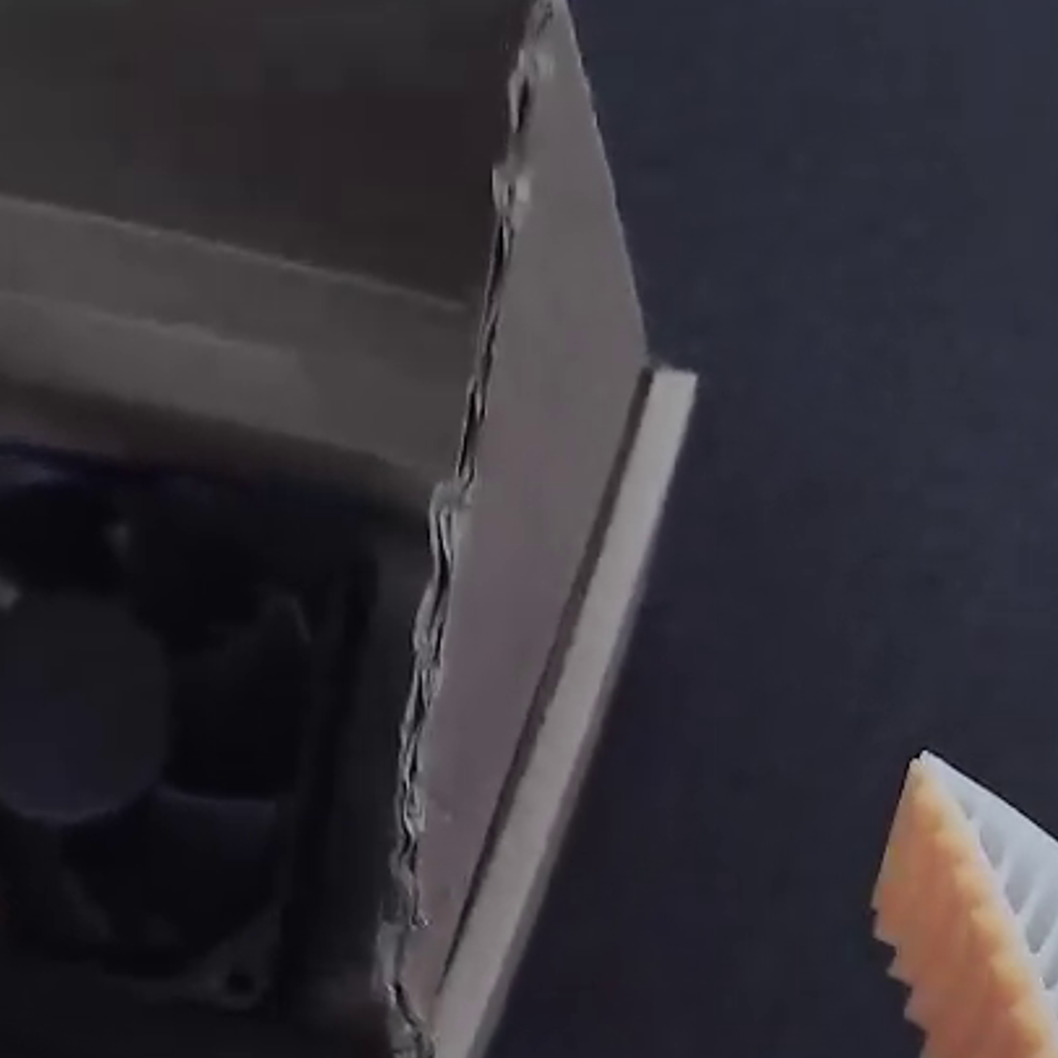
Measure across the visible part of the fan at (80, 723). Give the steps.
Physical span ≈ 9.5 cm
Edge pixels: (23, 948), (146, 472)
Apparent span = √((146 - 23)² + (948 - 472)²) = 492 px
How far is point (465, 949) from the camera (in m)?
0.174
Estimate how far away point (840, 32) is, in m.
0.336
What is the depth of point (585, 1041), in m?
0.251
